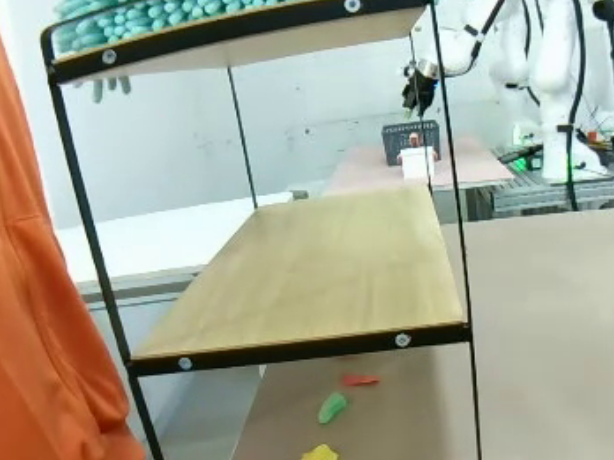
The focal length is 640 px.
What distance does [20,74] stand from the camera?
1.843 metres

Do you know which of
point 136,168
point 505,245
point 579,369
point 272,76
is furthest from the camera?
point 272,76

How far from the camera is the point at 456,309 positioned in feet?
1.159

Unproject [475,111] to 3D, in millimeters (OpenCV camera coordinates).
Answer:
(886, -639, 3283)

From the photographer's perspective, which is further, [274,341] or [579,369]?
[579,369]

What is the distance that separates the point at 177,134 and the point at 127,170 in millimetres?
696

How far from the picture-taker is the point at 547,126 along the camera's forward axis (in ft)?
6.410

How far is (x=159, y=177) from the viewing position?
2814mm

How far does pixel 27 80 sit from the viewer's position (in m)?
1.888

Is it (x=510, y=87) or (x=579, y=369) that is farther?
(x=510, y=87)

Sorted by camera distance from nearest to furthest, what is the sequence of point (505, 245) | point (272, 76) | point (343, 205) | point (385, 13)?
1. point (385, 13)
2. point (343, 205)
3. point (505, 245)
4. point (272, 76)

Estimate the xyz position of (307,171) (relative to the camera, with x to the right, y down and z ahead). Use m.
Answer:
(0.005, -0.345, 3.765)

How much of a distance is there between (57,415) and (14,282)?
13.5cm

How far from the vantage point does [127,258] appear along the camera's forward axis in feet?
4.341

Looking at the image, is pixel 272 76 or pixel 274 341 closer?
pixel 274 341

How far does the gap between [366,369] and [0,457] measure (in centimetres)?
37.2

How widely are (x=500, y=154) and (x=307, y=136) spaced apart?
1422 mm

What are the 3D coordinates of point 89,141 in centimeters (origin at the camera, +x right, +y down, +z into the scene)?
(-78.2, -33.2, 221.4)

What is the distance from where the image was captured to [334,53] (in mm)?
3588

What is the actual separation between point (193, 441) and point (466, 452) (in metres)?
0.285

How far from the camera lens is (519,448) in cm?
46.8

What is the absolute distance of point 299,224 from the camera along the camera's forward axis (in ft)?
2.003

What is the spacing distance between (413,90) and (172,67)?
200.3cm
